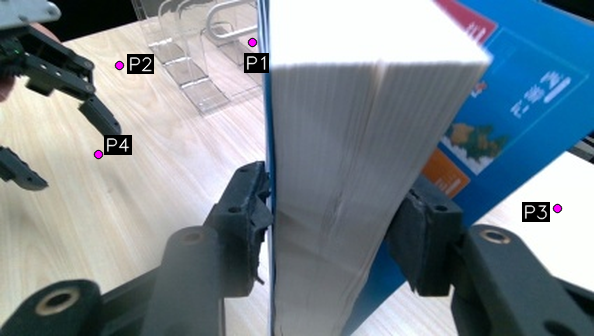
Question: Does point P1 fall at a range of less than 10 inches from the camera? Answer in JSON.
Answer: {"answer": false}

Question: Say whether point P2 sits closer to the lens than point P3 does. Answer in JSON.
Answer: {"answer": false}

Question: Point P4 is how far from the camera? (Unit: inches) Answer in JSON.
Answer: {"answer_in": 14.5}

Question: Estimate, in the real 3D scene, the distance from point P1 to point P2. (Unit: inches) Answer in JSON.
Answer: {"answer_in": 8.9}

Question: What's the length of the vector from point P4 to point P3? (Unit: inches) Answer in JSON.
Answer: {"answer_in": 20.5}

